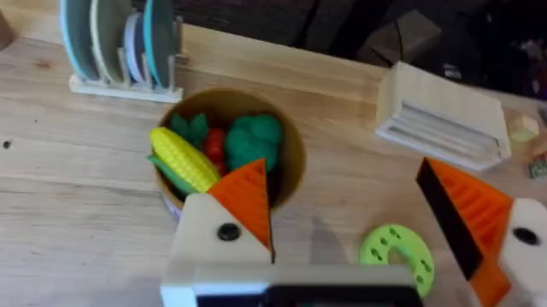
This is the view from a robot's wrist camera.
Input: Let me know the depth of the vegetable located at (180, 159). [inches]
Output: 9.8
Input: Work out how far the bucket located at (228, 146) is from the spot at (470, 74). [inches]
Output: 93.3
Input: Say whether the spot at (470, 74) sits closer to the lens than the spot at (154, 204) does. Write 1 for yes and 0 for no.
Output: 0
